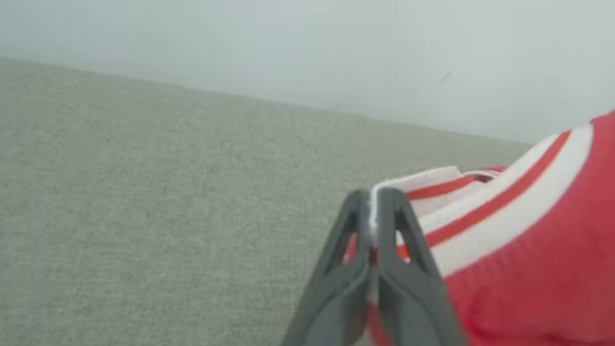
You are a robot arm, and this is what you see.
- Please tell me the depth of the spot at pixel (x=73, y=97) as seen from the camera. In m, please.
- That's 0.310 meters.
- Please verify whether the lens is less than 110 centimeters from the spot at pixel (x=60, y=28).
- Yes
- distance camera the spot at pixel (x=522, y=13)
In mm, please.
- Somewhere near 495 millimeters.
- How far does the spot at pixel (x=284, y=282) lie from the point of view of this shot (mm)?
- Roughly 206 millimeters from the viewpoint.
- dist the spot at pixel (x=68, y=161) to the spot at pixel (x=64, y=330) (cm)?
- Best guess: 10.7 centimeters.
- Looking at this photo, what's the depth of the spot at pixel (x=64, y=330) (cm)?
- The spot at pixel (x=64, y=330) sits about 17.0 centimeters away.
